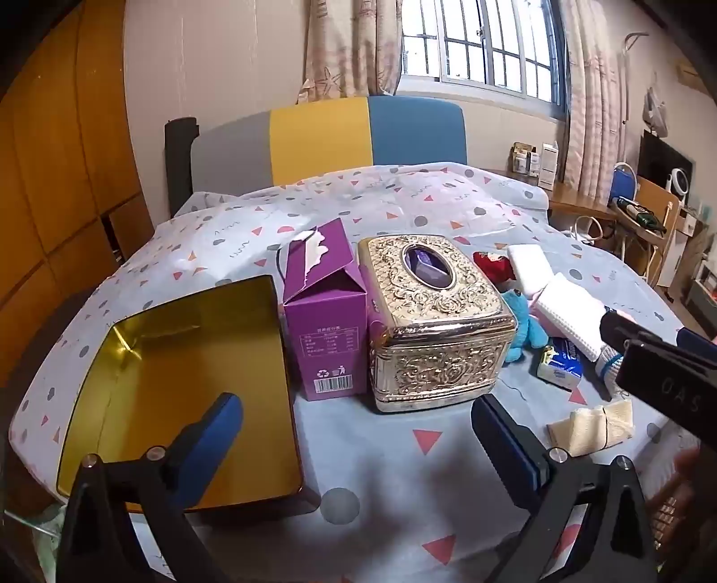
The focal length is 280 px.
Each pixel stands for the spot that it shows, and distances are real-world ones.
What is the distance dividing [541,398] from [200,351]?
0.41m

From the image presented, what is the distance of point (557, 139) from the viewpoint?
1.03 metres

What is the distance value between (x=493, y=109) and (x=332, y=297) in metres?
1.50

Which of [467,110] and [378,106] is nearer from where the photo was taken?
[378,106]

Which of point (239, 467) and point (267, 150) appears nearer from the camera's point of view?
point (239, 467)

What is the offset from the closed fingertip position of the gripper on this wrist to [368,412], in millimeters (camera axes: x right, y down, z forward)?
(12, 59, 116)

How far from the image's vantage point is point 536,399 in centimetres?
23.5

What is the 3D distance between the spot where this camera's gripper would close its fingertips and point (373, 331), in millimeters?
80

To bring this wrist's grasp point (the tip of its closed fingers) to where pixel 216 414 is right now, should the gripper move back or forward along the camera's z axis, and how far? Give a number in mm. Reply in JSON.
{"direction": "back", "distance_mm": 43}

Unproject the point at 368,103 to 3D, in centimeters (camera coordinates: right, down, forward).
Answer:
(4.7, -80.0, 83.0)

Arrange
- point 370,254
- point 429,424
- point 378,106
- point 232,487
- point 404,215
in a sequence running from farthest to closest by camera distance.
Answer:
point 378,106 → point 404,215 → point 370,254 → point 429,424 → point 232,487

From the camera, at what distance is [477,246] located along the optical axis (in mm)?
499

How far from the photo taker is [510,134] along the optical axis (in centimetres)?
106.2

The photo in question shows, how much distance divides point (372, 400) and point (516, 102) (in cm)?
167.5

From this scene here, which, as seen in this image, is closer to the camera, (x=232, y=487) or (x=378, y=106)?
(x=232, y=487)

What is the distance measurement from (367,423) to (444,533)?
0.404 feet

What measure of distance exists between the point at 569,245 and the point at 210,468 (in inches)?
30.35

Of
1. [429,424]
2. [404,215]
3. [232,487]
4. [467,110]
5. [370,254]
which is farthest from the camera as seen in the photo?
[467,110]

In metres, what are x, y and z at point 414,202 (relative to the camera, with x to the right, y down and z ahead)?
(0.147, -0.280, 0.644)

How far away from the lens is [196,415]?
24.0cm

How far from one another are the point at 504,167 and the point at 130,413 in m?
1.70

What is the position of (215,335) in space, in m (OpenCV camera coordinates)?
(-0.192, 0.030, 0.341)

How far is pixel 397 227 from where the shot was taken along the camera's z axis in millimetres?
591

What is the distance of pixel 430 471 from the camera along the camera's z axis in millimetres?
195

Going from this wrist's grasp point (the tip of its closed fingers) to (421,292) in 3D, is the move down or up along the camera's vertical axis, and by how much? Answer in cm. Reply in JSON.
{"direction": "up", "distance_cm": 5.2}

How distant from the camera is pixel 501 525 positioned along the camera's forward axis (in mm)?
145

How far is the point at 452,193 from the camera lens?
0.62 m
